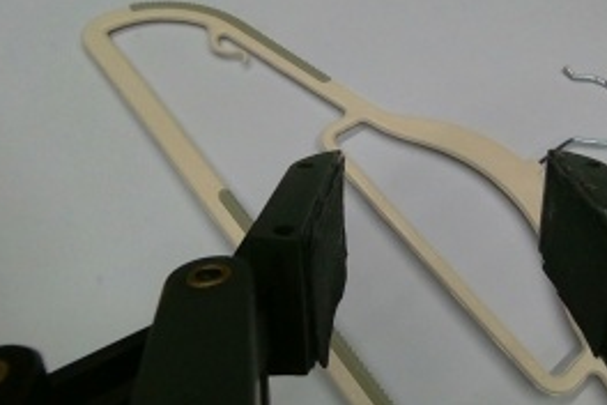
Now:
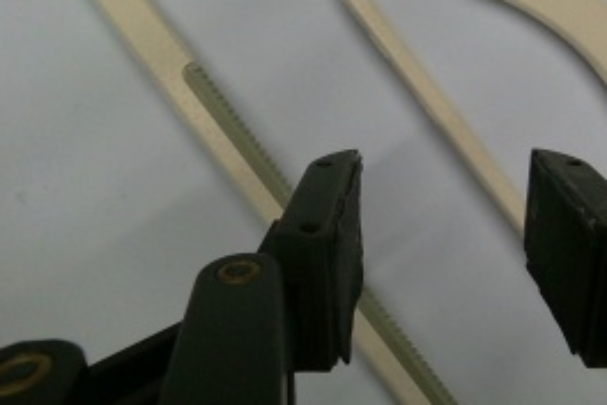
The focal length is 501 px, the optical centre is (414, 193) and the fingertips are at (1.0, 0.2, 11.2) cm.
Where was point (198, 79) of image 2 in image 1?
[228, 197]
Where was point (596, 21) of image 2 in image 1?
[494, 156]
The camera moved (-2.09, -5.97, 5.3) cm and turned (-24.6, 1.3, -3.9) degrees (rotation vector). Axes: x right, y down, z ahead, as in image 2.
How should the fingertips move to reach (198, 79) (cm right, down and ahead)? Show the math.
In image 1: (228, 197)
Lens distortion: small
Corrected for the turn = (228, 197) rotated by (24.6, -1.3, 3.9) degrees = (203, -48)
Shift in y = -48 - 79 = -127 px
Pixels from centre = -48 - 193 = -241 px
Depth = (focal length * move down - pixels from centre * move ahead) / shift = (501 * (-5.97) - (-241) * 5.3) / (-127) = (-2990.97 - (-1277.3)) / (-127) = -1713.67 / (-127) = 13.5 cm
Right of the camera = (x - centre x) * depth / focal length = (198 - 414) * 13.5 / 501 = -5.8 cm
Down from the camera = (y - centre y) * depth / focal length = (79 - 193) * 13.5 / 501 = -3.1 cm
From the fingertips = (right, down, depth) - fingertips = (-5.8, -3.1, 13.5) - (1.0, 0.2, 11.2) = (-6.8, -3.3, 2.3) cm
Between the fingers? no
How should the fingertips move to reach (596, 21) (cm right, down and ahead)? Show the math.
In image 1: (494, 156)
Lens distortion: small
Corrected for the turn = (494, 156) rotated by (24.6, -1.3, 3.9) degrees = (503, -76)
Shift in y = -76 - 21 = -97 px
Pixels from centre = -76 - 193 = -269 px
Depth = (focal length * move down - pixels from centre * move ahead) / shift = (501 * (-5.97) - (-269) * 5.3) / (-97) = (-2990.97 - (-1425.7)) / (-97) = -1565.27 / (-97) = 16.1 cm
Right of the camera = (x - centre x) * depth / focal length = (596 - 414) * 16.1 / 501 = 5.8 cm
Down from the camera = (y - centre y) * depth / focal length = (21 - 193) * 16.1 / 501 = -5.5 cm
From the fingertips = (right, down, depth) - fingertips = (5.8, -5.5, 16.1) - (1.0, 0.2, 11.2) = (4.8, -5.7, 4.9) cm
Between the fingers? no
